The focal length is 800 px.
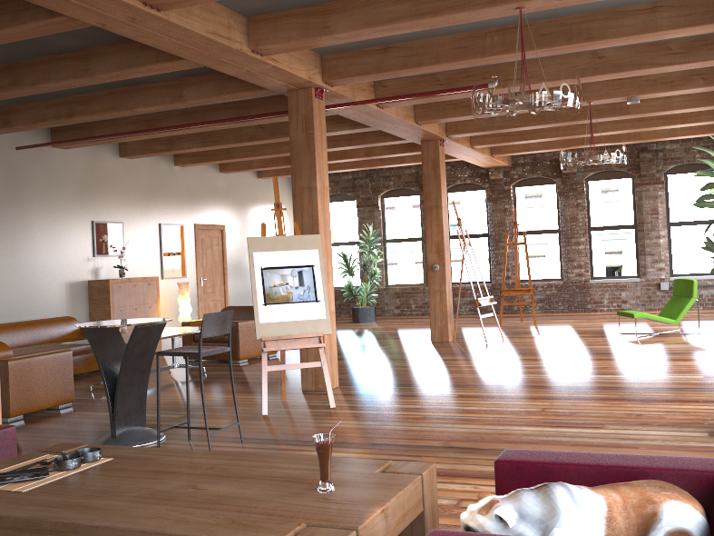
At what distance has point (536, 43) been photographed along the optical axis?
724 centimetres

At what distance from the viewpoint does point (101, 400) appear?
8.30 metres

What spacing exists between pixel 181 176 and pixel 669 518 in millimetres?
12847

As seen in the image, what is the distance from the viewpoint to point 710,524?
2396mm

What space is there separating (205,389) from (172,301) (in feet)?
17.9

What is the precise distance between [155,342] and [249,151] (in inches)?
300

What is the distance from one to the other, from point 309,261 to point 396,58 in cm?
215

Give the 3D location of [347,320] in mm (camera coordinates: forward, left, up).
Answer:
(17853, 202, -1153)

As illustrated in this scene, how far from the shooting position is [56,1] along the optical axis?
17.0 ft

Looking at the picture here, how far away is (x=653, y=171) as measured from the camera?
50.6ft

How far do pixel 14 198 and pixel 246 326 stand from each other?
353 centimetres

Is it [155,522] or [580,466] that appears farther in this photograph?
[580,466]

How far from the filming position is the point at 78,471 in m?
3.06

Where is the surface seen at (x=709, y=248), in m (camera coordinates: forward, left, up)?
(5.49, -2.40, 0.13)

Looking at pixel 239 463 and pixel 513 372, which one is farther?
pixel 513 372

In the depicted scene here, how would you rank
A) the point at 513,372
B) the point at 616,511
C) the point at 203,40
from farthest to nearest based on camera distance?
the point at 513,372 → the point at 203,40 → the point at 616,511

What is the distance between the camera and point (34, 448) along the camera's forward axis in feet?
20.1

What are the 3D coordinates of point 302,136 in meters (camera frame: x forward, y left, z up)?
(8.18, 0.56, 1.34)

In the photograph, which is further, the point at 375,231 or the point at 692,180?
the point at 375,231

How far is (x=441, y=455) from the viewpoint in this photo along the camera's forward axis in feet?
17.4

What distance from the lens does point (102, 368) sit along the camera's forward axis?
20.0 feet

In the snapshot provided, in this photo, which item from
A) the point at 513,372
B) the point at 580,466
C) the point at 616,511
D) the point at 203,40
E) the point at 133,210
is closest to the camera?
the point at 616,511

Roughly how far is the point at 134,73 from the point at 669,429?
541 centimetres
